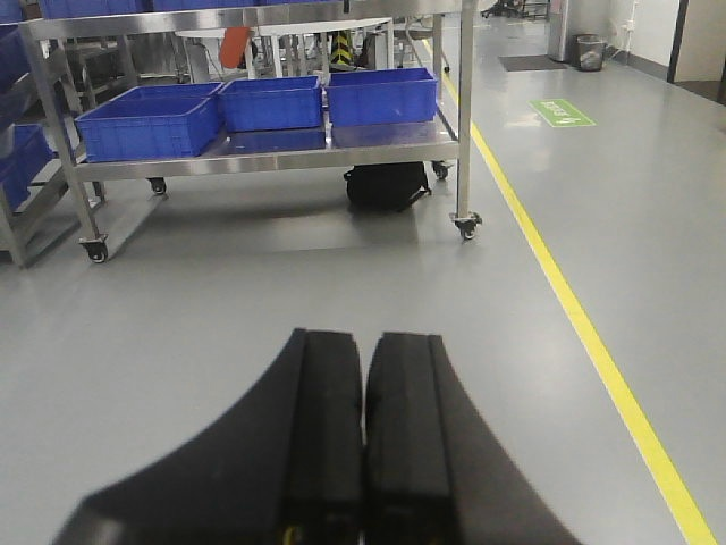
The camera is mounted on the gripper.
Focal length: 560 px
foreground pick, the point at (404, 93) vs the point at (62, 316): the point at (62, 316)
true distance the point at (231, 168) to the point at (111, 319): 0.65 metres
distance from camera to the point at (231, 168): 2.01 metres
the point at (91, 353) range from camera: 1.63 metres
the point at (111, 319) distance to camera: 1.78 metres
